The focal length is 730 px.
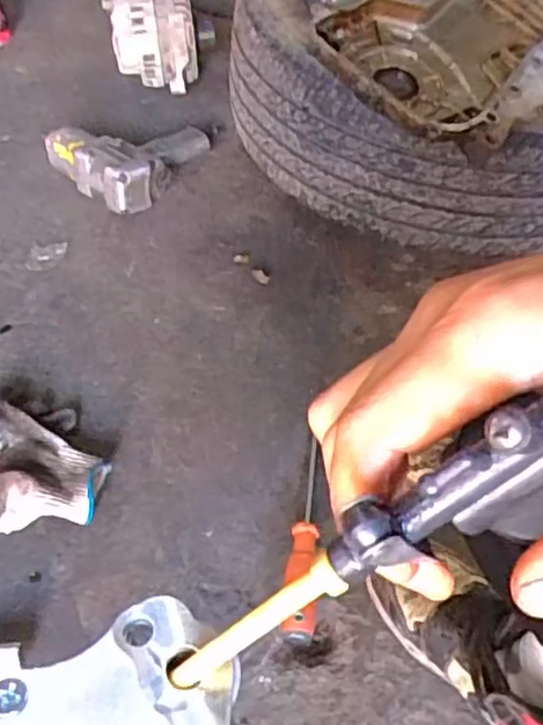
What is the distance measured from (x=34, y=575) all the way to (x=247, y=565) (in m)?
0.199

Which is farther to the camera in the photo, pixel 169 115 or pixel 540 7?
pixel 169 115

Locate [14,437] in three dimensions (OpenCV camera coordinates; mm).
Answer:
(-250, 72, 696)

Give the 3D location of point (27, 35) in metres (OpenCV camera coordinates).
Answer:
(-0.443, -0.593, 1.304)

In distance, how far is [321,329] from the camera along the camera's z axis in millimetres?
914

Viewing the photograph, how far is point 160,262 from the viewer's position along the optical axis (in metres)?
0.904

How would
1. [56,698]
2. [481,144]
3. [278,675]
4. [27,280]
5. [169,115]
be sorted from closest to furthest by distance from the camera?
[56,698], [278,675], [481,144], [27,280], [169,115]

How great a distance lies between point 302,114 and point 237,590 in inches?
21.86

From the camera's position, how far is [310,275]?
0.964 meters

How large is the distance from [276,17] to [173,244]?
0.996 ft

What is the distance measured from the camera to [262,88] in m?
0.918

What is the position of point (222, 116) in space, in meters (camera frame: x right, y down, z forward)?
(-0.076, -0.384, 1.134)

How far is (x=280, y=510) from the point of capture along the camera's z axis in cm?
75.1

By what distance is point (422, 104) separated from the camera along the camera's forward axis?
30.98 inches

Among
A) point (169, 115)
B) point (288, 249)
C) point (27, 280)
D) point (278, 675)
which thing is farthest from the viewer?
point (169, 115)

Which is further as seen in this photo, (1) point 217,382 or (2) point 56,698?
(1) point 217,382

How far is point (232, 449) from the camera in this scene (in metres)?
0.765

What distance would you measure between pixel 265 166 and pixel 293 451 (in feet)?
1.366

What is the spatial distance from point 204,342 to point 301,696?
1.291 ft

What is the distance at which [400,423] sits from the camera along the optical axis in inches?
7.25

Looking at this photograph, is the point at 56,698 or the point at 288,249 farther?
the point at 288,249

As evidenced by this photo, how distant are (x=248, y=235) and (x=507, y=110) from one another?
354mm

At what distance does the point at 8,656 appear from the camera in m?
0.574
